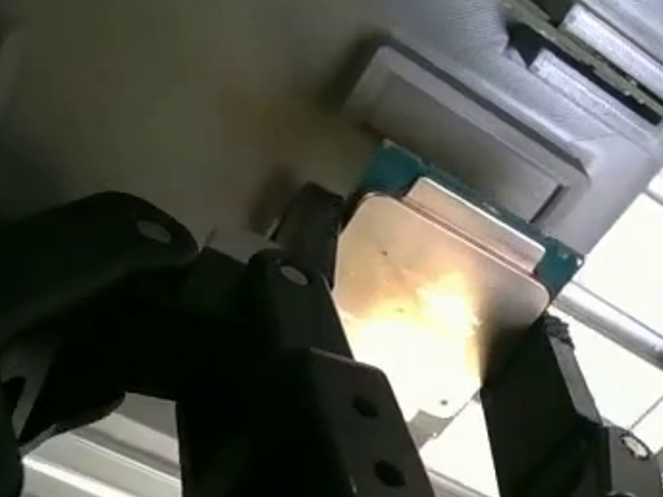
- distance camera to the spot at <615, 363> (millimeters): 217
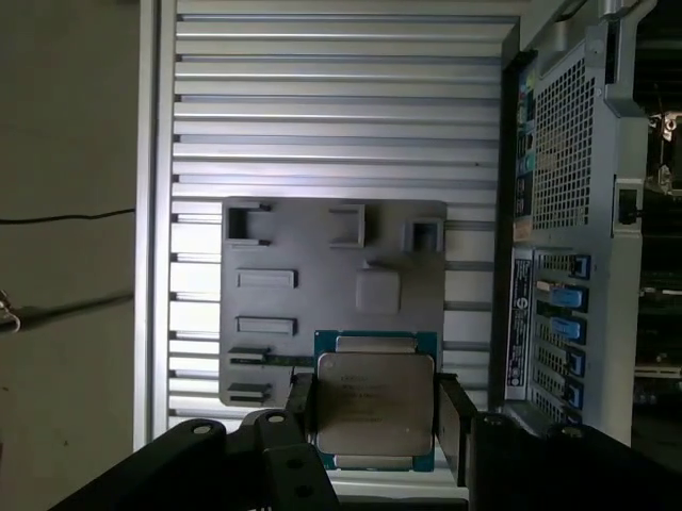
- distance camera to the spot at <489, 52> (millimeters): 399
